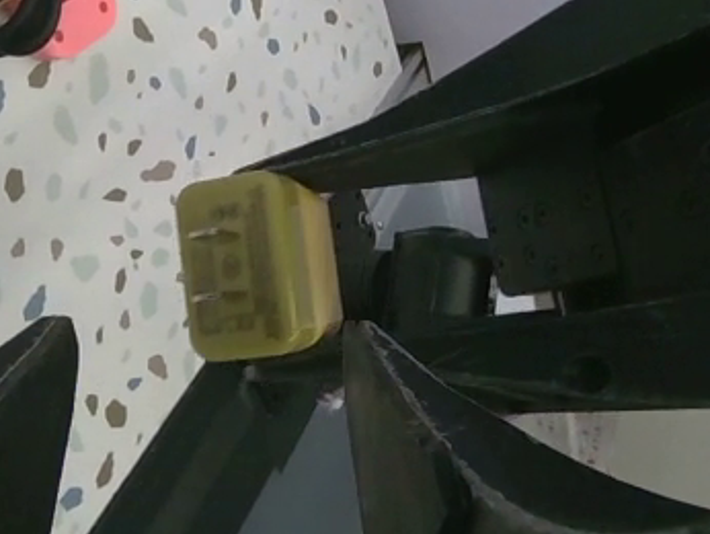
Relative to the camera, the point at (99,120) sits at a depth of 41.5 cm.
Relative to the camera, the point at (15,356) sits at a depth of 11.3 cm.
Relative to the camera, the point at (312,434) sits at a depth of 63.6 cm.
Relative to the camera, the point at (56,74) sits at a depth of 38.6 cm.
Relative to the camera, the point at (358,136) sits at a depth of 19.5 cm.
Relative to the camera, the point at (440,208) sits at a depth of 86.0 cm.
